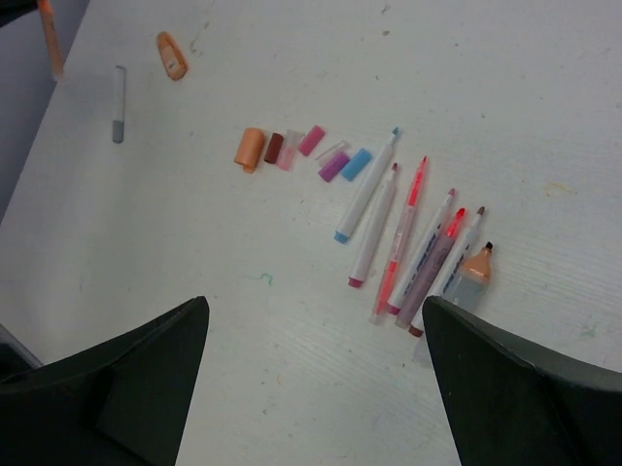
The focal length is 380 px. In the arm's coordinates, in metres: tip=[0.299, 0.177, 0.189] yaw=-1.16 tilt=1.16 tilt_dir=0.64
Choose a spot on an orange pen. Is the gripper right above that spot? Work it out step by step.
Orange pen: at (402, 233)
Where the gripper would land: (415, 305)
Gap right in the image ≈ -0.008 m
Gap up in the image ≈ 0.059 m
Image right, in the arm's axes = (cos(yaw), sin(yaw)) = (cos(-1.16), sin(-1.16)) = (0.399, -0.917)
Image up, in the arm's axes = (-sin(yaw), cos(yaw)) = (0.917, 0.399)
Move = gap right × image right + gap up × image up = -0.008 × (0.399, -0.917) + 0.059 × (0.917, 0.399) = (0.051, 0.031) m
Target = tip + move = (0.299, 0.177) + (0.051, 0.031) = (0.350, 0.208) m
Length of the move = √(0.051² + 0.031²) = 0.060 m
Lined up (within 0.02 m)? 0.060 ≥ 0.02, so no
